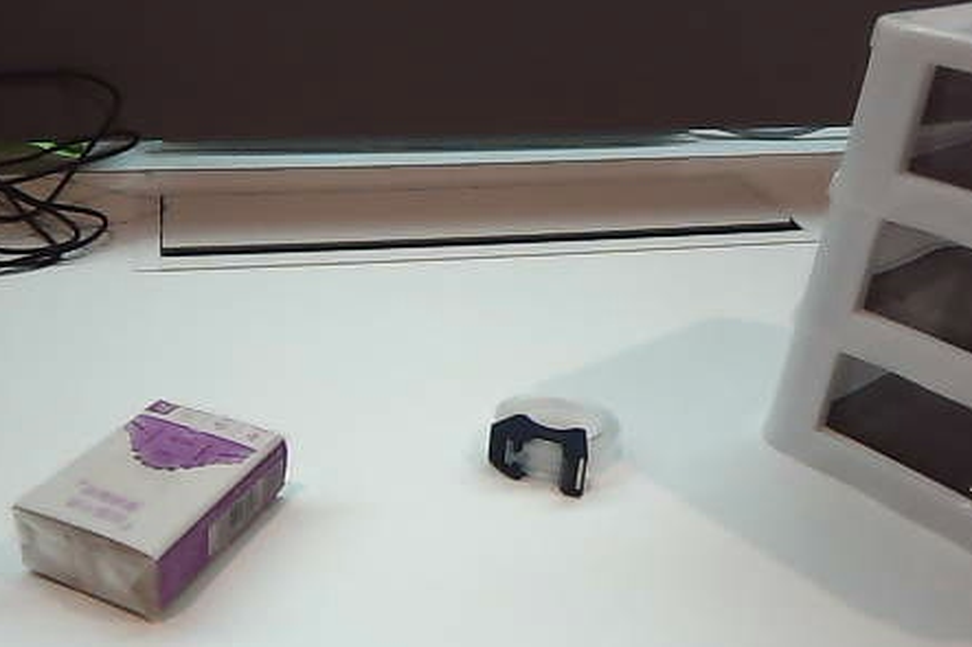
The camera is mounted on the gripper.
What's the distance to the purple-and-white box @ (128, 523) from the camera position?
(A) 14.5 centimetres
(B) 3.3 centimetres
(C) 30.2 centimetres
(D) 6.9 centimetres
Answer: (C) 30.2 centimetres
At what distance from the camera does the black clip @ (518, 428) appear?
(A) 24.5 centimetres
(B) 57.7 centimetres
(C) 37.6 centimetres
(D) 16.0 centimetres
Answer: (C) 37.6 centimetres
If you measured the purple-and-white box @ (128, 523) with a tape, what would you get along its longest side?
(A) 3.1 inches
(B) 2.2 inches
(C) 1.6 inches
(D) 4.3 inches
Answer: (A) 3.1 inches
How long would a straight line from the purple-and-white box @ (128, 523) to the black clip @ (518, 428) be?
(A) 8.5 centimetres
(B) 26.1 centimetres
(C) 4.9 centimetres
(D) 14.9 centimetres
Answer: (D) 14.9 centimetres
